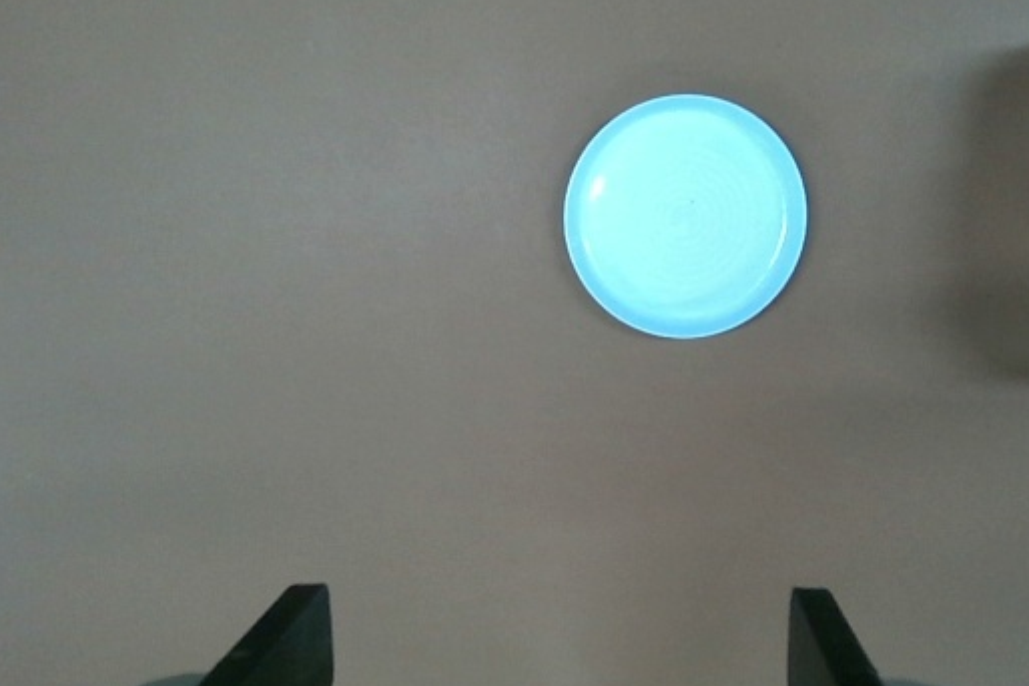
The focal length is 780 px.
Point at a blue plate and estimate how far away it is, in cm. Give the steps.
Position in the image: (684, 193)
Endpoints: (684, 95), (684, 337)
Apparent span = 337 - 95 = 242 px
Physical span: about 18.5 cm
Depth = focal length * physical span / apparent span = 780 * 18.5 / 242 = 59.6 cm
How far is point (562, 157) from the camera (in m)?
0.61
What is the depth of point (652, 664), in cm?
67.2
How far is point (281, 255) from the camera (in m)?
0.64
